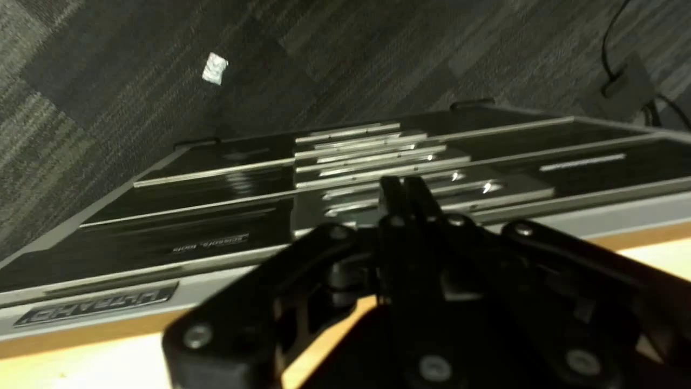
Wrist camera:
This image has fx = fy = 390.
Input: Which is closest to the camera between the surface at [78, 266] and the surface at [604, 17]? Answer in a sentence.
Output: The nearer one is the surface at [78, 266].
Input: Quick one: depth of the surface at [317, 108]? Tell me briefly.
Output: Maybe 1035 millimeters.
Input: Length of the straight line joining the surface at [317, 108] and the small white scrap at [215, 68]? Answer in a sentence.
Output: The distance is about 268 millimeters.
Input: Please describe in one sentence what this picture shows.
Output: The picture shows a dark robotic gripper in front of a metal-trimmed cabinet or chest with several narrow drawers or shelves, standing on a dark carpeted floor.
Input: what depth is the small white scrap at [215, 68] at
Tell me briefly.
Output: Estimated at 975 millimeters.
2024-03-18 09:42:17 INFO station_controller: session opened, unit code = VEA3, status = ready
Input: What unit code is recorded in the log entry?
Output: The recorded unit code is VEA3.
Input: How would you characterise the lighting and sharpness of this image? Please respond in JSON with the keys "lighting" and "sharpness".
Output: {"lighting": "dim and uneven, with a bright area along the bottom", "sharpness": "somewhat soft and grainy"}
